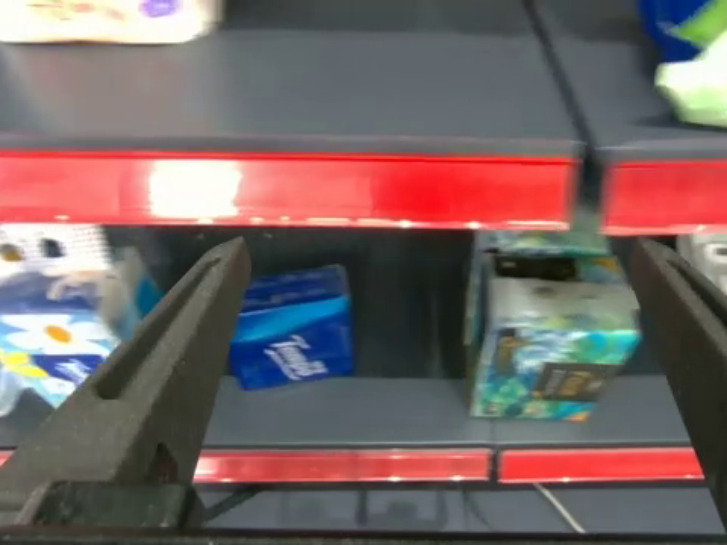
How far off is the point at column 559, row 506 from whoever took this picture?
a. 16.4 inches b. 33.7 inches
b
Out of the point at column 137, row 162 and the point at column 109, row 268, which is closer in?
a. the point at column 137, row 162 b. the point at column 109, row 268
a
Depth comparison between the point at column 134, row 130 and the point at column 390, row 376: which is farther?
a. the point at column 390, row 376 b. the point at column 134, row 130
a
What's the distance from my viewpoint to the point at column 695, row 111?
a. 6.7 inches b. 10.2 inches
b
